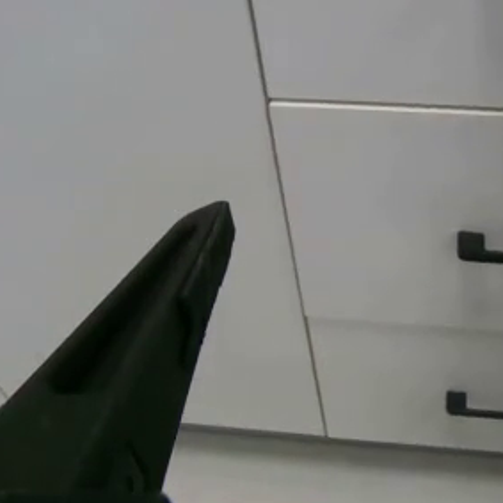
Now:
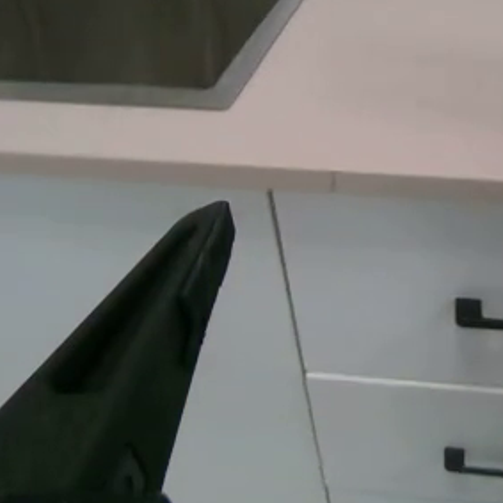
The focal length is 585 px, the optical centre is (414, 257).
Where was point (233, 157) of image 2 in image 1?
out of view
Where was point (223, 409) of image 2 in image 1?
[168, 178]
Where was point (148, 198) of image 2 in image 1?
out of view
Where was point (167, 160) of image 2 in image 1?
out of view
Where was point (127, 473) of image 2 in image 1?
on the gripper
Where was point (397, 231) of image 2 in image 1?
out of view
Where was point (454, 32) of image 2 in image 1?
out of view
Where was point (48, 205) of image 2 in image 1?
out of view
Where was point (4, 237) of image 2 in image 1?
out of view
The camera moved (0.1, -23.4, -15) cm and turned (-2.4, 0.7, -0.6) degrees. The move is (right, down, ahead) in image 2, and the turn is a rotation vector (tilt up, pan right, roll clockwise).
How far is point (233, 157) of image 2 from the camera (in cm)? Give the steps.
Same point in image 1: out of view, so can't triangulate
Depth by eye ≈ 37.7 cm
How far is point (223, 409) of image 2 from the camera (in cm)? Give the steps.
Same point in image 1: (168, 178)
Lens distortion: small
Corrected for the turn = (168, 178) rotated by (2.4, -0.7, 0.6) degrees = (159, 150)
Shift in y = 150 - 409 = -259 px
Pixels from centre = 150 - 257 = -107 px
Depth = (focal length * move down - pixels from centre * move ahead) / shift = (585 * (-23.4) - (-107) * (-15)) / (-259) = (-13689 - 1605) / (-259) = -15294 / (-259) = 59.1 cm
